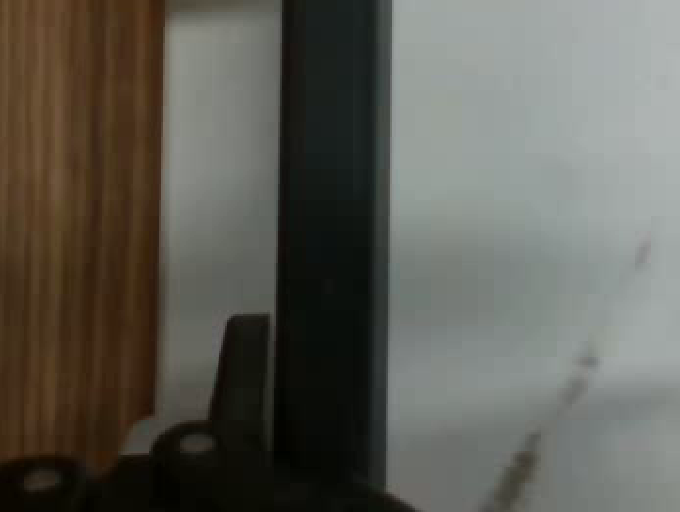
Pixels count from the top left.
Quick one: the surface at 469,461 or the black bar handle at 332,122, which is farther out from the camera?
Looks like the surface at 469,461.
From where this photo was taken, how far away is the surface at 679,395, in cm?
It's about 21.8cm away.
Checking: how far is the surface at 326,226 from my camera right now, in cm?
I'd estimate 16.4cm.
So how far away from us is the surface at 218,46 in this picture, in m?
Roughly 0.241m.
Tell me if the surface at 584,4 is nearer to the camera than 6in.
no
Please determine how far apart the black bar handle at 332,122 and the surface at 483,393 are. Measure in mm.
Estimated: 81mm.
